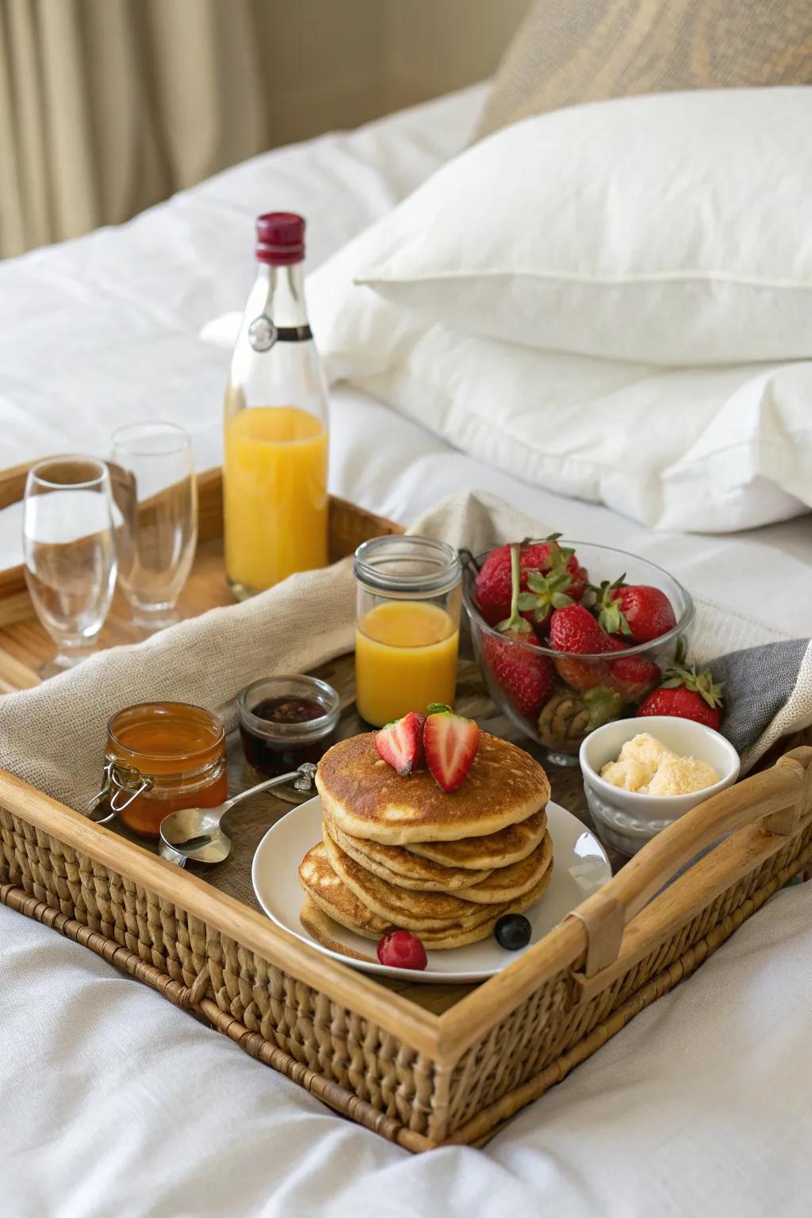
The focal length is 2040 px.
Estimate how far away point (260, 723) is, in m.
1.242
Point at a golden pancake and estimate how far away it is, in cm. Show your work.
Location: (441, 940)
Opposite edges: (302, 924), (541, 897)
Size in pixels = sqrt((541 - 302)**2 + (924 - 897)**2) = 241 px
Physical size ~ 12.9 cm
Distance = focal length * physical size / size in pixels = 2040 * 12.9 / 241 = 109.2 cm
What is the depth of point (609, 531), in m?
1.515
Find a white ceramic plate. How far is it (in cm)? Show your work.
Location: (455, 961)
Opposite edges: (254, 888), (602, 886)
Size in pixels = sqrt((602 - 254)**2 + (888 - 886)**2) = 348 px
Physical size ~ 19.5 cm
Distance = focal length * physical size / size in pixels = 2040 * 19.5 / 348 = 114.3 cm
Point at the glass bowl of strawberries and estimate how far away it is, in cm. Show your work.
Location: (572, 636)
Opposite edges: (468, 614), (682, 658)
Size in pixels = sqrt((682 - 468)**2 + (658 - 614)**2) = 218 px
Physical size ~ 13.5 cm
Distance = focal length * physical size / size in pixels = 2040 * 13.5 / 218 = 126.3 cm
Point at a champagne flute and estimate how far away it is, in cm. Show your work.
Location: (70, 552)
Opposite edges: (67, 457), (70, 666)
Size in pixels = sqrt((70 - 67)**2 + (666 - 457)**2) = 209 px
Physical size ~ 13.9 cm
Distance = focal length * physical size / size in pixels = 2040 * 13.9 / 209 = 135.7 cm
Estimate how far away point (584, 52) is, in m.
1.787
